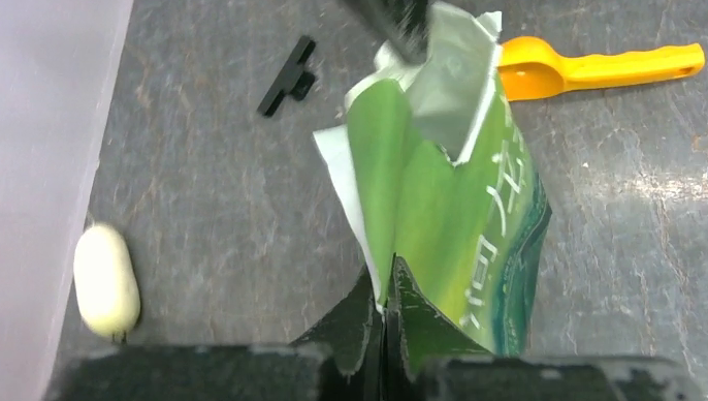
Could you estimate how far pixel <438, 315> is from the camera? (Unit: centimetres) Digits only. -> 9
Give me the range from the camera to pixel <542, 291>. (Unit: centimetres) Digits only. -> 37
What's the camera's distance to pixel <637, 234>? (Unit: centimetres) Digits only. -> 35
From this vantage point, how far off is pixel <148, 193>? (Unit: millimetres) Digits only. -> 561
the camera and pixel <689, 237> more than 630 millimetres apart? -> no
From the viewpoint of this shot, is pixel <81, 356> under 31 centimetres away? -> no
